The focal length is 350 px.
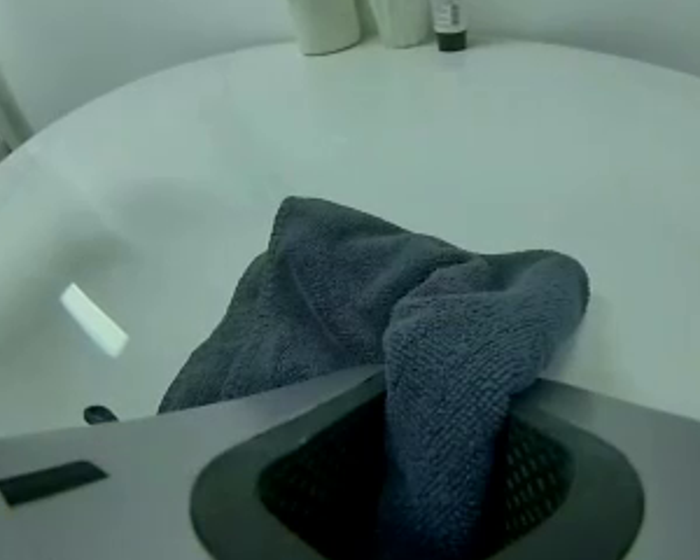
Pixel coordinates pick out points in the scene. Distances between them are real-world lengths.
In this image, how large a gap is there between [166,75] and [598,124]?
0.636 meters

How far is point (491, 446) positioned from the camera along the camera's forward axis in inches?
3.04

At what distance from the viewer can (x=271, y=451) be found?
69mm

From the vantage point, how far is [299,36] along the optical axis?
0.380 meters

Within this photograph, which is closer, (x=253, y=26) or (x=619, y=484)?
(x=619, y=484)

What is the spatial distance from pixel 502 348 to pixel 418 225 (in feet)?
0.347

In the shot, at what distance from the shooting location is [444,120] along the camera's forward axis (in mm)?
231

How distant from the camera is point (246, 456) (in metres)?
0.068

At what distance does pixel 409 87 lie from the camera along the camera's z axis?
0.277 m

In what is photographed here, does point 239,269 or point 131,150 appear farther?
point 131,150

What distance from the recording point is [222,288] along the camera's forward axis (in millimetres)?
186

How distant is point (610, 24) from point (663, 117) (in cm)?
17.0

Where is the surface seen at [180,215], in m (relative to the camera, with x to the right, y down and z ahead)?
(-0.118, -0.040, 0.239)

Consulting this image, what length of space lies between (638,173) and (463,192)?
4.16 inches

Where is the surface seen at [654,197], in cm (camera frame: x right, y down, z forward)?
(15.9, -3.7, 13.9)

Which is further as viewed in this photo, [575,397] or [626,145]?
[626,145]

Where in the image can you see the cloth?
(397,355)

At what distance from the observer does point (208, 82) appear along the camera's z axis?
42.2 cm
